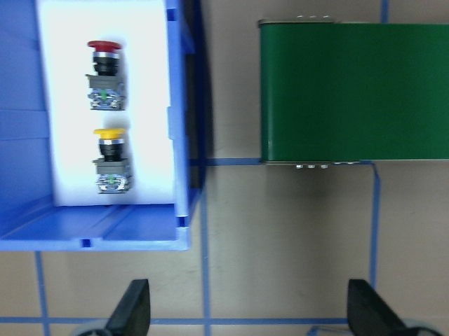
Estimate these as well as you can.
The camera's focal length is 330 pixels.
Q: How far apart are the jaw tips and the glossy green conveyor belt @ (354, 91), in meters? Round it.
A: 0.29m
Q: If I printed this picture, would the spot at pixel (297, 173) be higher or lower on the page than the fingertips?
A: higher
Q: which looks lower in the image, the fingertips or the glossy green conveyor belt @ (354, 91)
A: the fingertips
